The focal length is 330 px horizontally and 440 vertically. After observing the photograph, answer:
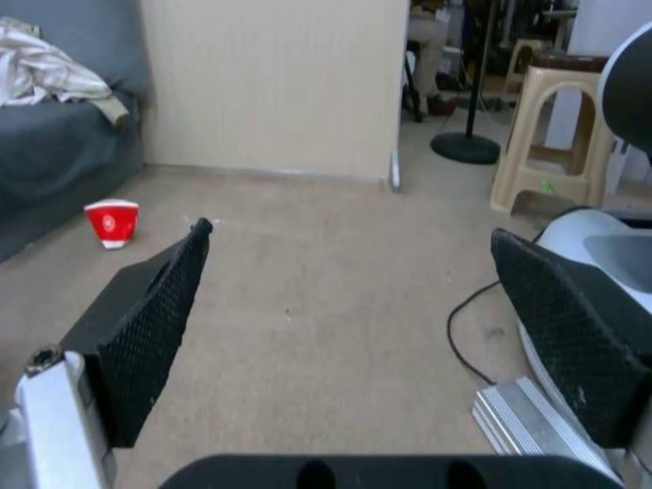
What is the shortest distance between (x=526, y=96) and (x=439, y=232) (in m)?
0.47

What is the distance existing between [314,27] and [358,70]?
0.725ft

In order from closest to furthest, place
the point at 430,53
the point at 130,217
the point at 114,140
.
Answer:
the point at 130,217 < the point at 114,140 < the point at 430,53

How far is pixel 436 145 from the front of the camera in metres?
1.88

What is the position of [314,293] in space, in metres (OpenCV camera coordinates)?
(-0.032, 0.098, 0.899)

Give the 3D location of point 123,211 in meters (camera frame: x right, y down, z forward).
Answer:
(-0.633, -0.079, 1.026)

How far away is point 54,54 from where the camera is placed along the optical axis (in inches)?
45.96

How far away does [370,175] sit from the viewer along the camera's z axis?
1549 millimetres

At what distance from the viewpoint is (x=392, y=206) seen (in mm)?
1321

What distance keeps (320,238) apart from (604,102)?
76.8 cm

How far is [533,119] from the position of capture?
1.16 metres

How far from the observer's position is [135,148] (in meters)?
1.46

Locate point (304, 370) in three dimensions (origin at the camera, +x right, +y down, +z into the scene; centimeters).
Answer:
(-4.7, 19.8, 70.0)

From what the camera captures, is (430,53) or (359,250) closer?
(359,250)

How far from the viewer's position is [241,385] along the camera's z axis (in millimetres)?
669

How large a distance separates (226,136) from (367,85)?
65.8cm

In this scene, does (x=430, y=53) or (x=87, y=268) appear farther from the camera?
(x=430, y=53)

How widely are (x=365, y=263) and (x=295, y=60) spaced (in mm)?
774

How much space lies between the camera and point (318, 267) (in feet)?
3.25

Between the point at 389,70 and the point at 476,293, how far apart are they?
0.83 meters

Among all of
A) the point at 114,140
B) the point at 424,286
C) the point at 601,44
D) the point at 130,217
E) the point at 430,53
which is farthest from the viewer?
the point at 430,53

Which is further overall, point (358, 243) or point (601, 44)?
point (601, 44)

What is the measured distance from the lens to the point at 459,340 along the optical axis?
773mm
